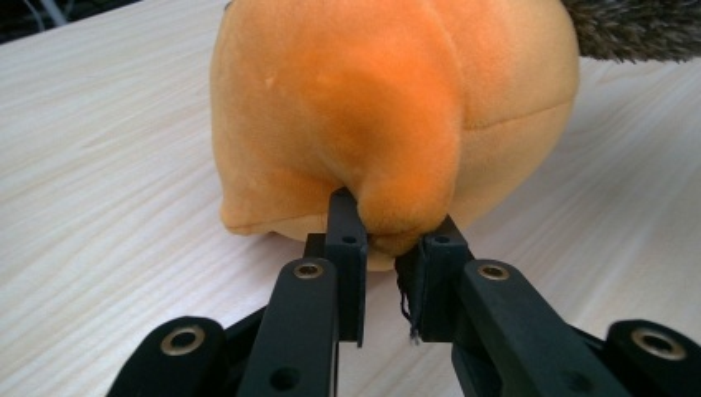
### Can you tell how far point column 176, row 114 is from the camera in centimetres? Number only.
22.5

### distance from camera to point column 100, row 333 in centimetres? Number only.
14.2

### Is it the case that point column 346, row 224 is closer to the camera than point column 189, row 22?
Yes.

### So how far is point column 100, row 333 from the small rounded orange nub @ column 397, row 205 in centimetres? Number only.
13.9

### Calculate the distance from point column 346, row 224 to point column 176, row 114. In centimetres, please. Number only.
19.1

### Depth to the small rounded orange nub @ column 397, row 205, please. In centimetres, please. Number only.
7.5

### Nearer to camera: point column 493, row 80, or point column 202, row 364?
point column 202, row 364

